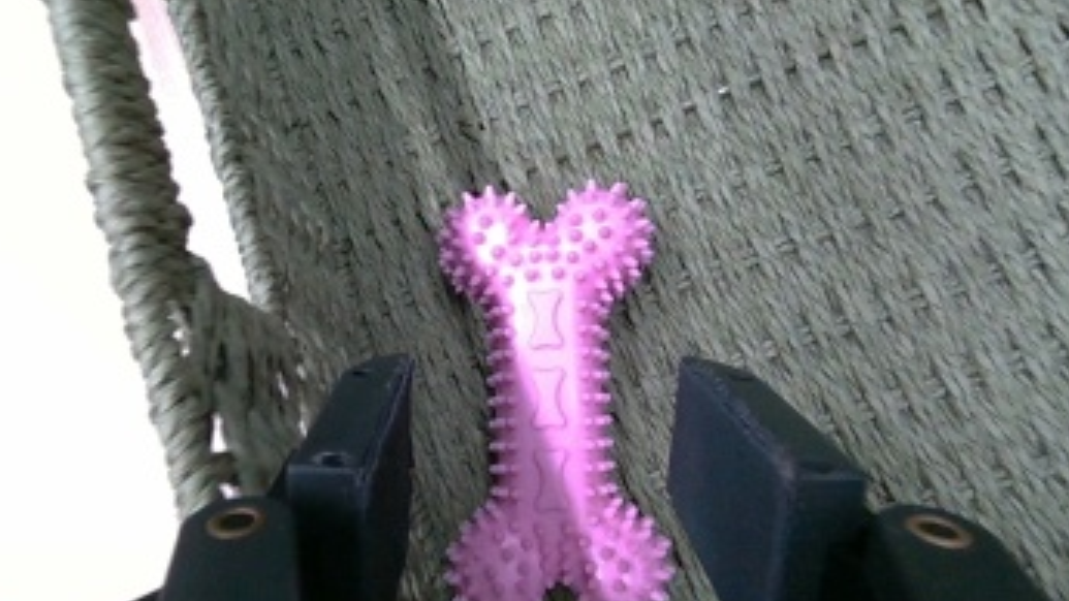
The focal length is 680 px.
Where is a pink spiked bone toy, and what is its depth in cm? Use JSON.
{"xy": [553, 534], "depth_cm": 17.0}
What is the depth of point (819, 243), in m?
0.19
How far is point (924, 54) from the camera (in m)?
0.20
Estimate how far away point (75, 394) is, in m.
0.23
